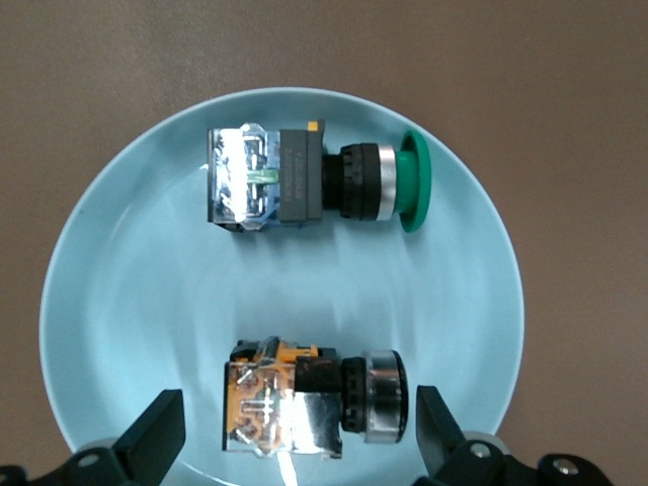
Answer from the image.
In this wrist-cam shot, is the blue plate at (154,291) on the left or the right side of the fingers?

Pretty sure it's left.

